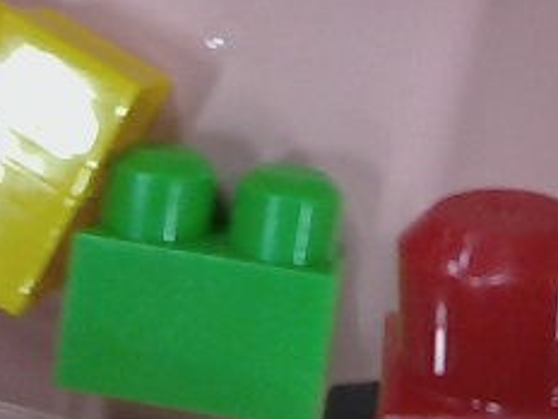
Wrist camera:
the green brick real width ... 6 cm
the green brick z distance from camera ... 26 cm
